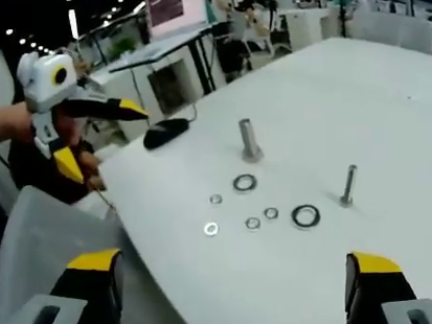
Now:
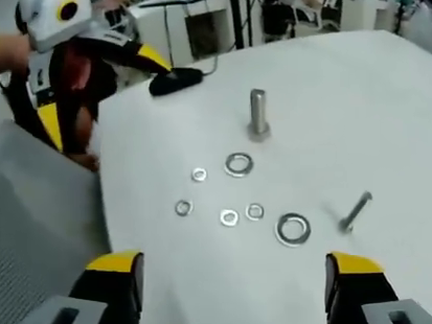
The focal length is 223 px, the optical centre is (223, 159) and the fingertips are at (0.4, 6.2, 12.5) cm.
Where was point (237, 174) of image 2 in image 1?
[246, 190]
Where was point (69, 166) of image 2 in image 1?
[89, 218]
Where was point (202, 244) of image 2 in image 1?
[236, 250]
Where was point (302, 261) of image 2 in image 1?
[318, 240]
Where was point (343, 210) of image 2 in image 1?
[340, 190]
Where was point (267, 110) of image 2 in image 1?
[255, 134]
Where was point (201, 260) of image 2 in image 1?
[239, 263]
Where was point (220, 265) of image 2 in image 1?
[256, 262]
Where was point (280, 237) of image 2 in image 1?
[297, 225]
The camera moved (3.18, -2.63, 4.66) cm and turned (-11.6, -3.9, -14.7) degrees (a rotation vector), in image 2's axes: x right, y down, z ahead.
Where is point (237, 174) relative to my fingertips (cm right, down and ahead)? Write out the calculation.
In image 1: (246, 190)
Lens distortion: small
Corrected for the turn = (246, 190) rotated by (11.6, 3.9, 14.7) degrees = (258, 152)
Parallax in y = 152 − 174 = -22 px
Pixels from centre = 152 − 159 = -7 px
Depth = (focal length × move down − pixels from centre × move ahead) ÷ parallax = (223 × (-2.63) − (-7) × 4.66) ÷ (-22) = (-586.49 − (-32.62)) ÷ (-22) = -553.87 ÷ (-22) = 25.2 cm
Right of the camera = (x − centre x) × depth ÷ focal length = (237 − 223) × 25.2 ÷ 223 = 1.6 cm
Down from the camera = (y − centre y) × depth ÷ focal length = (174 − 159) × 25.2 ÷ 223 = 1.7 cm
From the fingertips = (right, down, depth) − fingertips = (1.6, 1.7, 25.2) − (0.4, 6.2, 12.5) = (1.2, -4.5, 12.7) cm
Between the fingers? no
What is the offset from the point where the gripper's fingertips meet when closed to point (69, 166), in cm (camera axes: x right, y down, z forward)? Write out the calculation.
In image 1: (89, 218)
Lens distortion: too large to triangulate
Estimated depth ≈ 25.1 cm
Right of the camera ≈ -21.1 cm
Down from the camera ≈ 1.0 cm
From the fingertips = (right, down, depth) − fingertips = (-21.1, 1.0, 25.1) − (0.4, 6.2, 12.5) = (-21.5, -5.2, 12.6) cm
Between the fingers? no
